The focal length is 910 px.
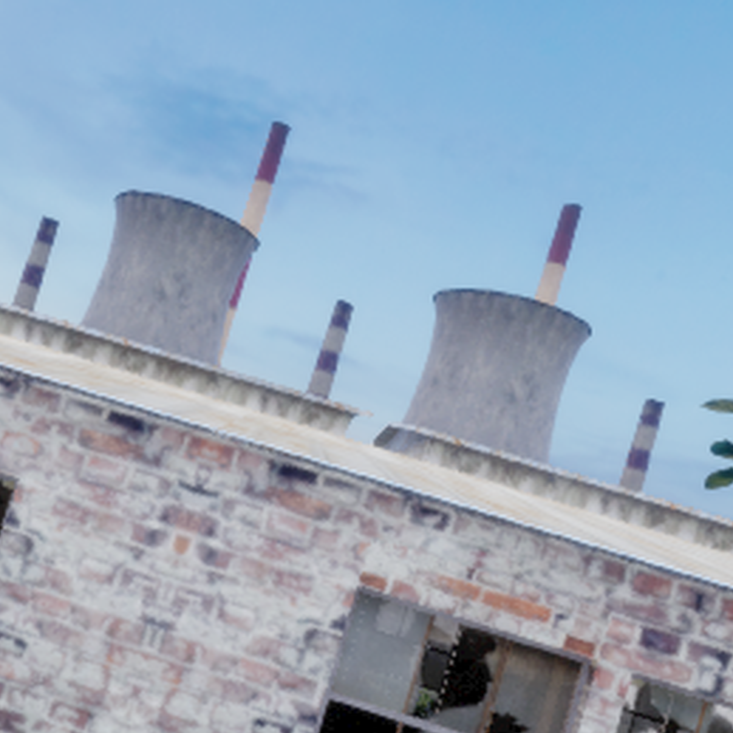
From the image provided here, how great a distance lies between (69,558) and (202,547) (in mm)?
970

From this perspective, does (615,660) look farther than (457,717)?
No

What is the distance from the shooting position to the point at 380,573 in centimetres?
642

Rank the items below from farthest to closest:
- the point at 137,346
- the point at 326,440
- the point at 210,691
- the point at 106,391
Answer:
the point at 137,346 → the point at 326,440 → the point at 106,391 → the point at 210,691

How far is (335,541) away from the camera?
6.41 meters

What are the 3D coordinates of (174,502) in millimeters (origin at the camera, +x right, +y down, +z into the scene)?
(-1404, 1009, 6329)

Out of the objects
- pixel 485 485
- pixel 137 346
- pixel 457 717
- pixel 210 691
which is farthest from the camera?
pixel 137 346

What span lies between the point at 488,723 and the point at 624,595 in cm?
1297

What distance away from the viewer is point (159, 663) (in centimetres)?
615

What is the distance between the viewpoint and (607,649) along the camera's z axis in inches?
256

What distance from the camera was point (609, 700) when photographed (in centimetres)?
646

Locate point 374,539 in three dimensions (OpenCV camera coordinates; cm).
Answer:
(3, 126, 645)

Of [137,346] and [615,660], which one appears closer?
[615,660]

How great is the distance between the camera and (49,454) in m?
6.28

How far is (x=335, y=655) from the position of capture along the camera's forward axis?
6.30 m

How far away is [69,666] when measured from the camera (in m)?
6.07

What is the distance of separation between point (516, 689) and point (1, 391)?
14594 mm

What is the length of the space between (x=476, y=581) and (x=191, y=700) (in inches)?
86.1

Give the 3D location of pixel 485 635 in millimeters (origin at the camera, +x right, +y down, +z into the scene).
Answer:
(2282, 5544, 18558)

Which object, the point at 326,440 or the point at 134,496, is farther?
the point at 326,440

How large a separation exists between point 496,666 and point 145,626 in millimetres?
13666

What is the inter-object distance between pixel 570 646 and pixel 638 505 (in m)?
24.1

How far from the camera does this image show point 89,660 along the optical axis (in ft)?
20.0
